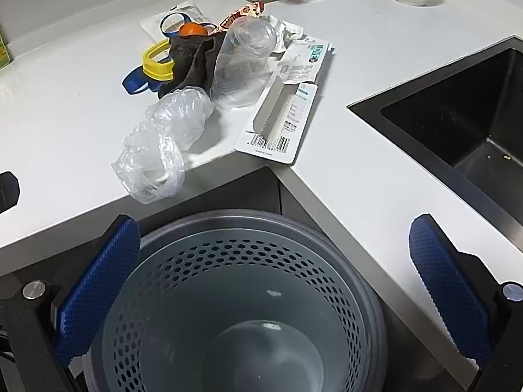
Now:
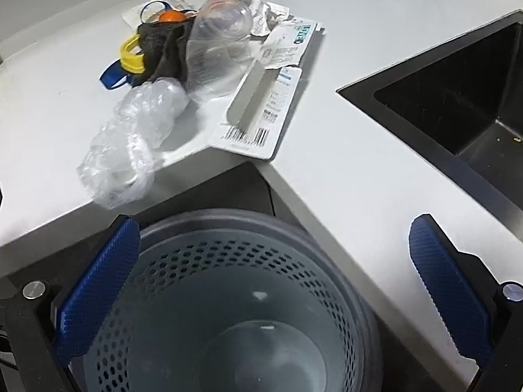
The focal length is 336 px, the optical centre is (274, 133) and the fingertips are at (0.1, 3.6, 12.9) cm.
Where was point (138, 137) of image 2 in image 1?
[170, 139]
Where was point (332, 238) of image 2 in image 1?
[350, 237]
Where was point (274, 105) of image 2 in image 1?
[293, 117]
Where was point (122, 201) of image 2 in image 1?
[156, 197]
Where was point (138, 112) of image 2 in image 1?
[173, 117]
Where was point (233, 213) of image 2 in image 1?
[249, 213]
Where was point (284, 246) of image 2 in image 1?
[297, 245]
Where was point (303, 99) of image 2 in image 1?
[317, 112]
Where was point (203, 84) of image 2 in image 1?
[226, 94]
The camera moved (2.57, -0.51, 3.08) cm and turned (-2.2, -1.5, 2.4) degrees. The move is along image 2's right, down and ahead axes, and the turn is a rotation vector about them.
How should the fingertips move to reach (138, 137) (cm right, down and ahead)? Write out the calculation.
Same point in image 1: (170, 139)
Lens distortion: too large to triangulate
Depth ~ 25.6 cm
Right of the camera ~ -11.0 cm
Down from the camera ~ 0.3 cm
Offset = (right, down, depth) - fingertips = (-11.0, 0.3, 25.6) - (0.1, 3.6, 12.9) = (-11.1, -3.3, 12.7) cm
Between the fingers? no
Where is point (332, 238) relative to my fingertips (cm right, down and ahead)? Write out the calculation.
Same point in image 1: (350, 237)
Lens distortion: too large to triangulate
Depth ~ 20.2 cm
Right of the camera ~ 3.6 cm
Down from the camera ~ 6.6 cm
Offset = (right, down, depth) - fingertips = (3.6, 6.6, 20.2) - (0.1, 3.6, 12.9) = (3.5, 3.0, 7.3) cm
Between the fingers? no
